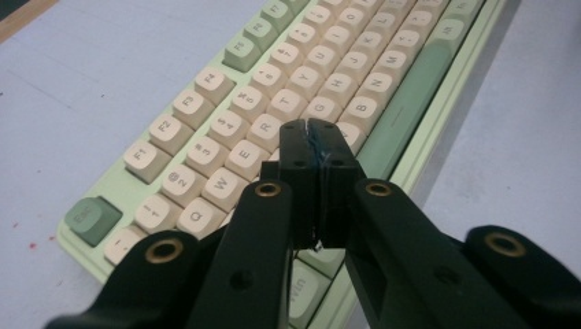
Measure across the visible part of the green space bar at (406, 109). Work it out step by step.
Real size: about 1.7 cm
Opposite edges: (391, 101), (420, 117)
Apparent size = sqrt((420 - 391)^2 + (117 - 101)^2) = 33 px
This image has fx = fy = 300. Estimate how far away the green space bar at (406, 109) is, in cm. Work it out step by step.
Depth = focal length * real size / apparent size = 300 * 1.7 / 33 = 15.5 cm
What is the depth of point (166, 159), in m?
0.16
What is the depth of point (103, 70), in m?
0.25
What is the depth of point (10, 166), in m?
0.22
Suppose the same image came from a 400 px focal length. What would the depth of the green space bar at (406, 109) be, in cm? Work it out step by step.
Depth = focal length * real size / apparent size = 400 * 1.7 / 33 = 20.6 cm
